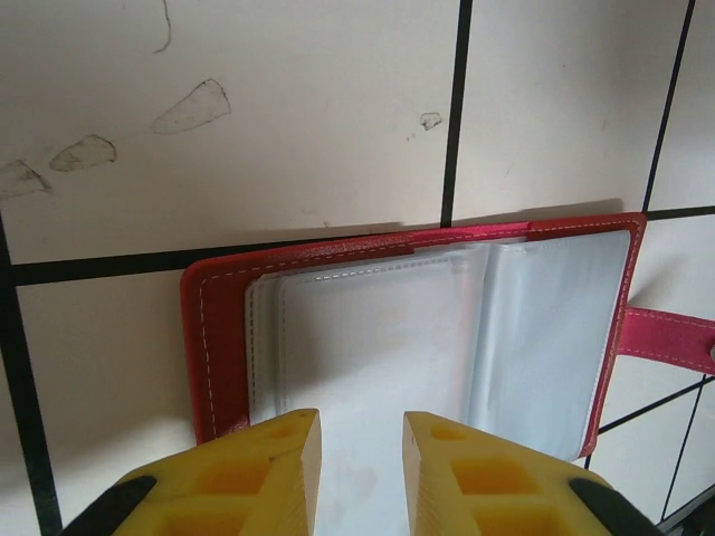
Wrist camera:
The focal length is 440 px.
Does the hand's line of travel pass the tile at (105, 345) at a distance of 3.2cm or less?
Answer:
No
Does the hand's line of travel pass the small red folding card holder at (215, 284) at a distance of 1.7cm or less?
Answer:
No
Quick check: fingertips to the small red folding card holder at (215, 284), along the approach axis, how far, in centimetres?
Answer:
0.8
